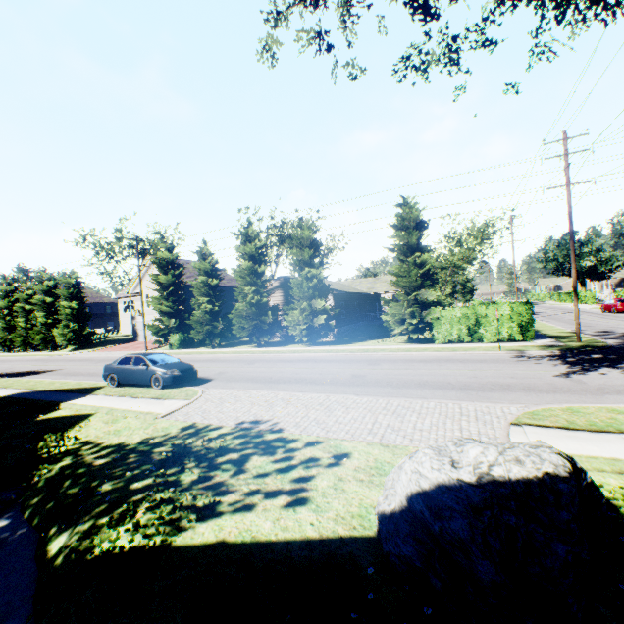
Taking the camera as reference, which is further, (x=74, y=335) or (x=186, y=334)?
(x=74, y=335)

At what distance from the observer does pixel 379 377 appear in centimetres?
1375

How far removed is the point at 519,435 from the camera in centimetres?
697

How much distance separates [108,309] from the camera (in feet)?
251

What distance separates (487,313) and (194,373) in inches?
710

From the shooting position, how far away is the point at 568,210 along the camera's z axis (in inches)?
697

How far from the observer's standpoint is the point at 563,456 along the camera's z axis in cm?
420

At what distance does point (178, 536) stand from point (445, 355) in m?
16.1

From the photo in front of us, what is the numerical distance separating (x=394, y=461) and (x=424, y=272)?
1823 cm

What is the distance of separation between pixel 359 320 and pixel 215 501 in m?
32.7

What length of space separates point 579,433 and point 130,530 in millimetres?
8944

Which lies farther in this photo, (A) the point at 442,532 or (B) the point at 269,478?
(B) the point at 269,478

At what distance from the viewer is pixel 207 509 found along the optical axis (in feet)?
17.6

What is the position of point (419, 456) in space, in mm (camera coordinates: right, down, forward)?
(1470, 1984, 4301)

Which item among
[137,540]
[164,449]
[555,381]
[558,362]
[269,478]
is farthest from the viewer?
[558,362]

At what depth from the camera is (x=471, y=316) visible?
2061 centimetres

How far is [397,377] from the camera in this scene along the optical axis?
1347 centimetres

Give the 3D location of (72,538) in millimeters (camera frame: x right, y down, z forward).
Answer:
(-3984, 3755, 5208)

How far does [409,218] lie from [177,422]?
1967 centimetres

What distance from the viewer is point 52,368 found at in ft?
84.3

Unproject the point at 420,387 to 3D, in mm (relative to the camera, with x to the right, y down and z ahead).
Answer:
(4028, 2796, 11680)

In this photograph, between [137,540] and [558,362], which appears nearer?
[137,540]

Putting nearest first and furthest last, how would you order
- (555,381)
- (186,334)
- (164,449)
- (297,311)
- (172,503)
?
(172,503) → (164,449) → (555,381) → (297,311) → (186,334)
